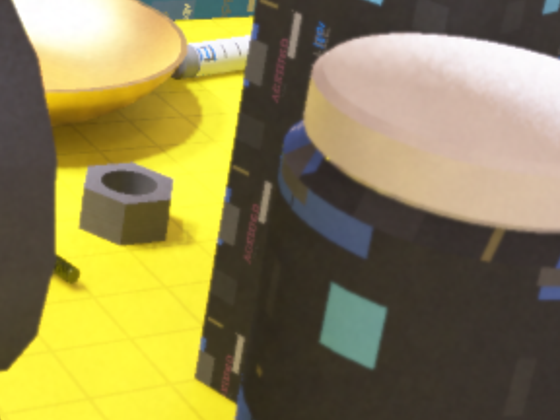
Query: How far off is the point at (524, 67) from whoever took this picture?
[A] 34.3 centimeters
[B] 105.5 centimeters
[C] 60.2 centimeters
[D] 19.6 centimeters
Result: A
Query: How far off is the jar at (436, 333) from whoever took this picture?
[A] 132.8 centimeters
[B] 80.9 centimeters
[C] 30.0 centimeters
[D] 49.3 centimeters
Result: C
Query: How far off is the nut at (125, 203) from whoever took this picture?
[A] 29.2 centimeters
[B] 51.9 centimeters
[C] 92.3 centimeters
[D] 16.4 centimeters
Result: B
